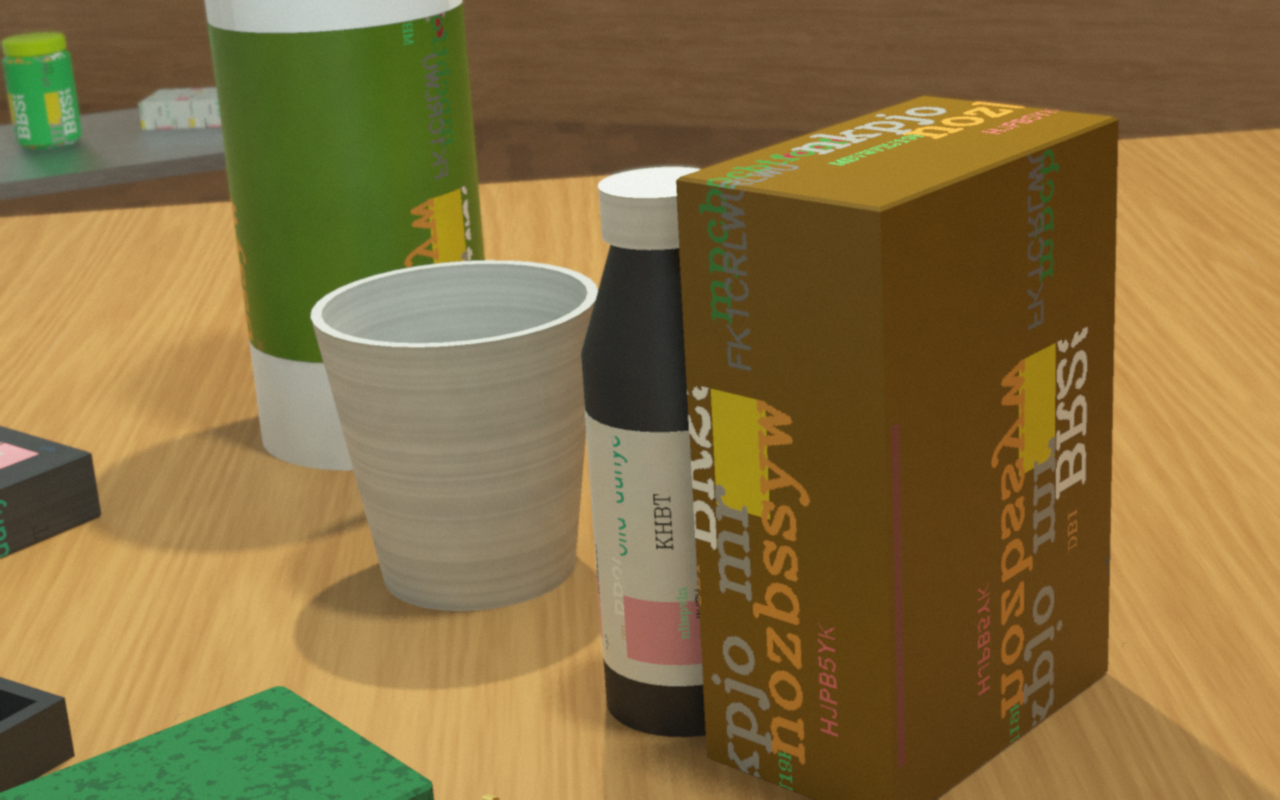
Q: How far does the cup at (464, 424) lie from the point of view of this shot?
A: 23.2 inches
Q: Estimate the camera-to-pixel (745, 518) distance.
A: 19.4 inches
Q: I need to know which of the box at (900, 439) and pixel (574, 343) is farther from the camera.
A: pixel (574, 343)
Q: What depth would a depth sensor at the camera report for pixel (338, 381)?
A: 23.7 inches
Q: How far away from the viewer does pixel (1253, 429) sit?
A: 28.3 inches
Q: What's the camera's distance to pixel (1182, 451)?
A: 27.7 inches
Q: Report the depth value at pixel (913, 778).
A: 19.4 inches
